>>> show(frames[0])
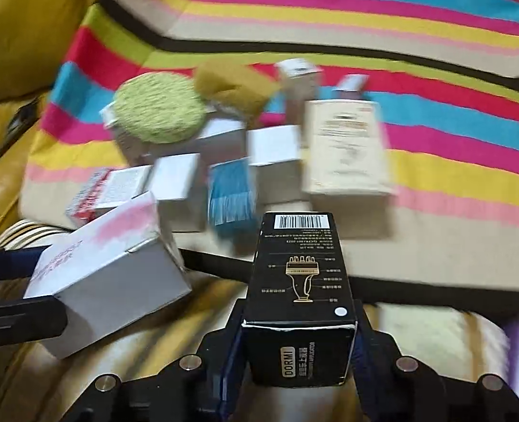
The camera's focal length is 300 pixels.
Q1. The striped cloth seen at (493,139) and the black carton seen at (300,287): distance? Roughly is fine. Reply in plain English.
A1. A straight line from the striped cloth seen at (493,139) to the black carton seen at (300,287) would be 29 centimeters long.

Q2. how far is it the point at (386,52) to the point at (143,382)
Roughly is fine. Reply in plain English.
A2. Straight-line distance, the point at (386,52) to the point at (143,382): 48 centimeters.

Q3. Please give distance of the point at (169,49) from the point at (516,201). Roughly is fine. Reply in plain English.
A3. From the point at (169,49) to the point at (516,201) it is 53 centimeters.

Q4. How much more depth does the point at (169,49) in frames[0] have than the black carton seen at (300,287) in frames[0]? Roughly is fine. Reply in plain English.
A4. How much farther the point at (169,49) in frames[0] is than the black carton seen at (300,287) in frames[0] from the camera: 34 centimeters.

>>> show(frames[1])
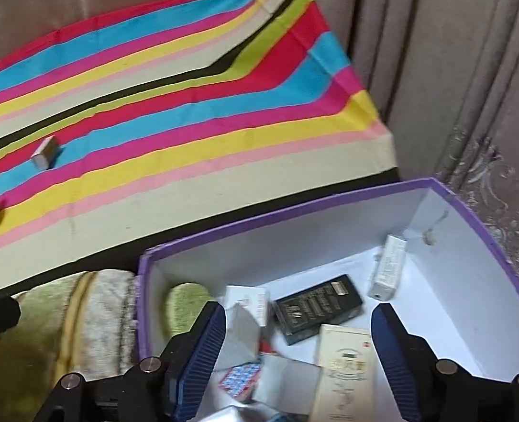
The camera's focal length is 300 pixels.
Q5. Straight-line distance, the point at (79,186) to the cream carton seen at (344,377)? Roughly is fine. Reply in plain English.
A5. The point at (79,186) and the cream carton seen at (344,377) sit about 33 centimeters from each other.

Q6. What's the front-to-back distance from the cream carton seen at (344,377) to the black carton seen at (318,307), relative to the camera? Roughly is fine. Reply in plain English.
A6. Depth-wise, the black carton seen at (318,307) exceeds the cream carton seen at (344,377) by 6 centimeters.

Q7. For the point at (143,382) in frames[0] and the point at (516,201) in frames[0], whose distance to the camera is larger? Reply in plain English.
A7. Of the pair the point at (143,382) in frames[0] and the point at (516,201) in frames[0], the one farther out is the point at (516,201) in frames[0].

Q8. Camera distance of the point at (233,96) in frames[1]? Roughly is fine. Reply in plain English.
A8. The point at (233,96) in frames[1] is at a depth of 42 centimeters.

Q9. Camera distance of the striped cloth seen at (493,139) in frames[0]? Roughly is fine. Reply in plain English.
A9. Measured from the camera, the striped cloth seen at (493,139) in frames[0] is 24 centimeters away.

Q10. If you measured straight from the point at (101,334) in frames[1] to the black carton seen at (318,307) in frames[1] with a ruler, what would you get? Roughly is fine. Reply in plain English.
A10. Going straight from the point at (101,334) in frames[1] to the black carton seen at (318,307) in frames[1] covers 19 centimeters.

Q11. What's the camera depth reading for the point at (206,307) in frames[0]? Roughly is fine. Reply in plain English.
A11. The photo places the point at (206,307) in frames[0] at a depth of 15 centimeters.

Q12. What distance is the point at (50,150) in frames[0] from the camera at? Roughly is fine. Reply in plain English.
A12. The photo places the point at (50,150) in frames[0] at a depth of 34 centimeters.

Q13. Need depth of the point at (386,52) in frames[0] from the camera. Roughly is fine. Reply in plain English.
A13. Seen from the camera, the point at (386,52) in frames[0] lies at a depth of 38 centimeters.

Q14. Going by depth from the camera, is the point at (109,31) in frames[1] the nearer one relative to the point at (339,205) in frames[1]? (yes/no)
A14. no

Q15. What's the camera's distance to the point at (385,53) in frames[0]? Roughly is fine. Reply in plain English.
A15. The distance between the camera and the point at (385,53) in frames[0] comes out to 38 centimeters.

